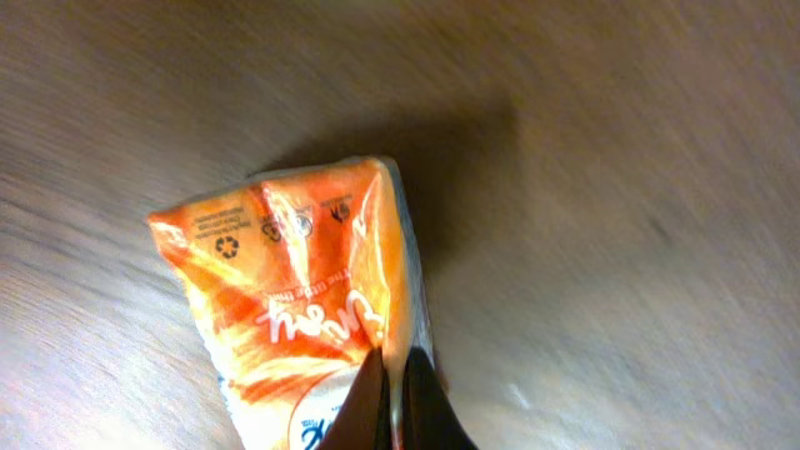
> Does the orange packet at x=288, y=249 lie left or right of the jaws?
left
> What distance separates the orange packet from the camera? I need it in centimetres.
9
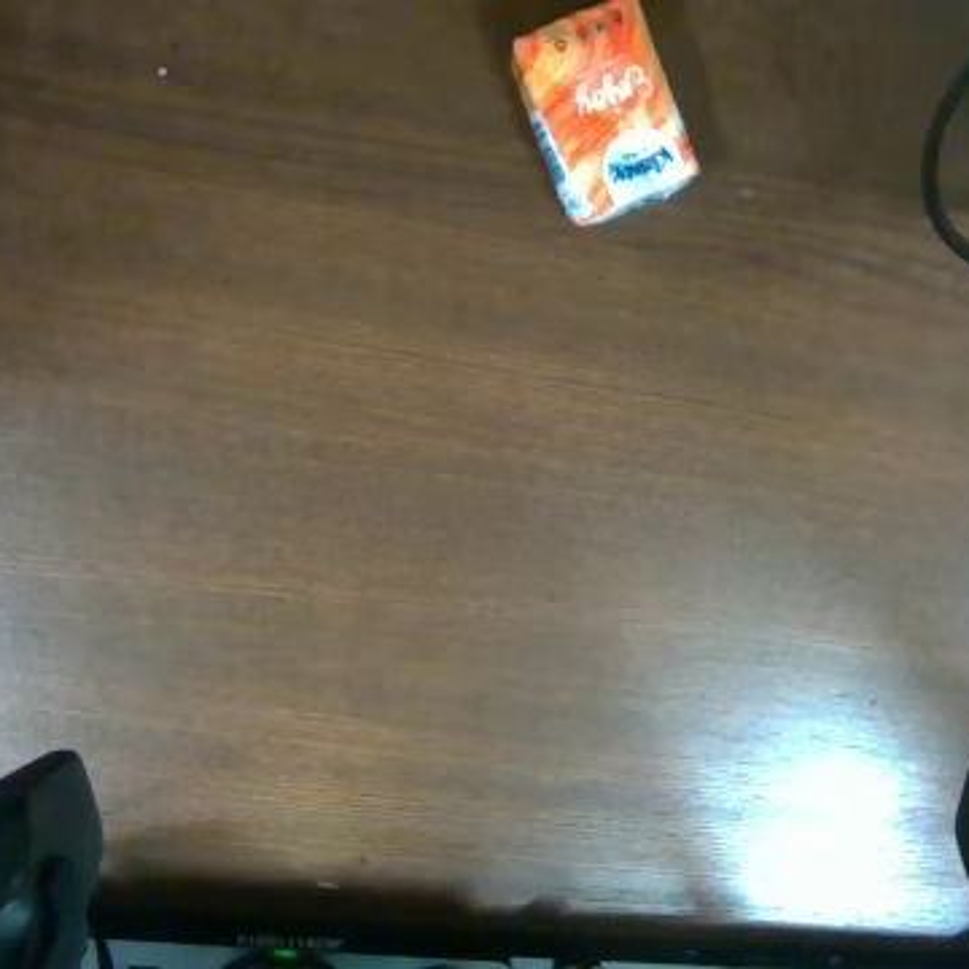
> Does the orange carton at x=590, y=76 lie left or right of the jaws?
right
> What distance separates the orange carton from the camera? I need it in centimetres.
34
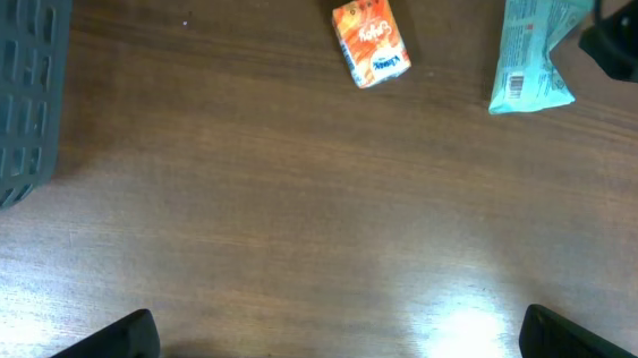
> Does the packet at x=543, y=15 lie left or right of the jaws?
right
> What distance separates the orange carton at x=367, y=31 from the camera? I need it in centimetres.
34
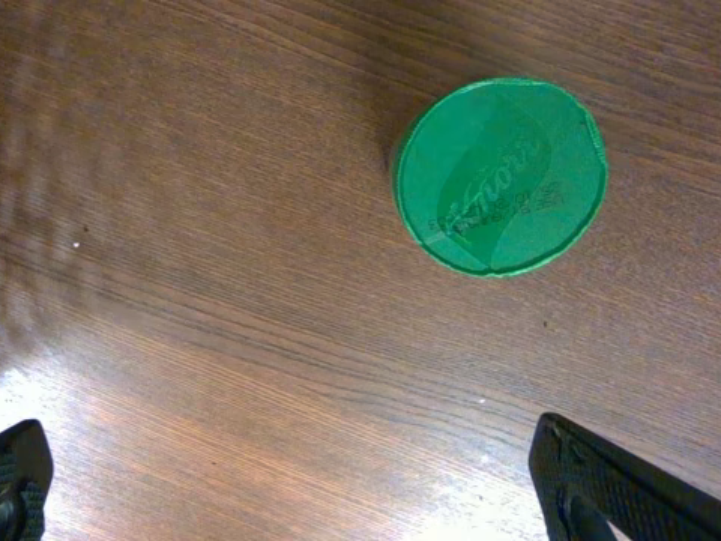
> Does the green lid lie left or right of the jaws?
right
> What distance separates the green lid from the camera? I need it in centimetres.
16
